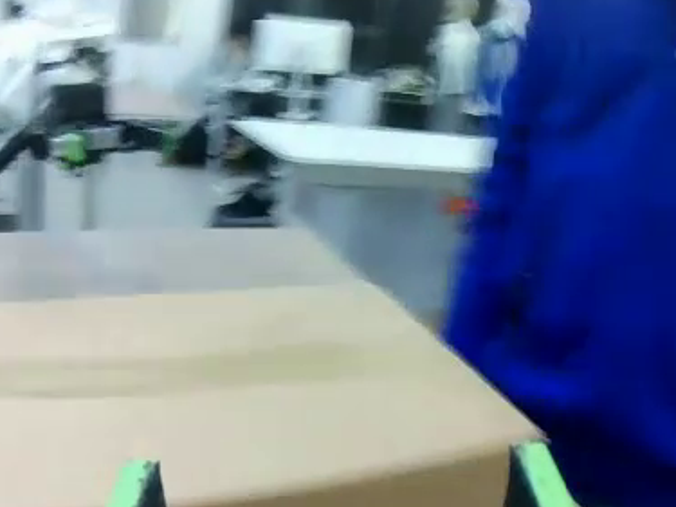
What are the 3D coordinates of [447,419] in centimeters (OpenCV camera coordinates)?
(6.8, 10.1, 38.8)

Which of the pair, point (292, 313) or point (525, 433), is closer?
point (525, 433)

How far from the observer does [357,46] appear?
218.37 inches

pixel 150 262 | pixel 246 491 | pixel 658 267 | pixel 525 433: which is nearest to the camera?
pixel 246 491

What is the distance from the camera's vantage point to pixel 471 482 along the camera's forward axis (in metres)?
0.373

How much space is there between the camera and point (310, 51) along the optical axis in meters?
5.474

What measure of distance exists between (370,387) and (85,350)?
18.8cm

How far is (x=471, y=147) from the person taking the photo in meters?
2.401

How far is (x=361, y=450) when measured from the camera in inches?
13.69

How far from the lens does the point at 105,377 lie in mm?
378

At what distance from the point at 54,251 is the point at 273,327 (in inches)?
19.52

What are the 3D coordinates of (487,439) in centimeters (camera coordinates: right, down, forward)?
(9.0, 11.0, 37.3)

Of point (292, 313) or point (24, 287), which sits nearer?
point (292, 313)

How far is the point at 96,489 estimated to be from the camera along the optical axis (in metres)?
0.283

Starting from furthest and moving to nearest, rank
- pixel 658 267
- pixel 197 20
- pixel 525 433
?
pixel 197 20, pixel 658 267, pixel 525 433

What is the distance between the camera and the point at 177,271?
81.7cm

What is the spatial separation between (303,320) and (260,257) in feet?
1.363

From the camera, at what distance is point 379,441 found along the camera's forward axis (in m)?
0.359

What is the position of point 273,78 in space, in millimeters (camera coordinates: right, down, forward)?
(-554, -1515, 5513)

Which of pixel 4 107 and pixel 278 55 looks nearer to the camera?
pixel 4 107

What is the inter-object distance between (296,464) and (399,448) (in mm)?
61

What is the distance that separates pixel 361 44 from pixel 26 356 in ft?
18.146

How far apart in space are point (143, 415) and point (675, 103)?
41.4 cm
